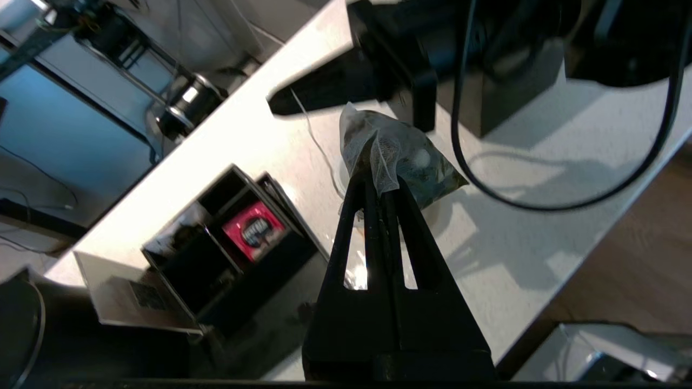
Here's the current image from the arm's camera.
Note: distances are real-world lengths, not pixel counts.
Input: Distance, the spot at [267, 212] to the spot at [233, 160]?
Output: 16.9 centimeters.
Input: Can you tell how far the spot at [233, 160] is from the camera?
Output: 59.7 centimeters.
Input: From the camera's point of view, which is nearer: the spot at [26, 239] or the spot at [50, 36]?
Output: The spot at [50, 36].
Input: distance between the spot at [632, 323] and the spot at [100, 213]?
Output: 213.4 centimeters.
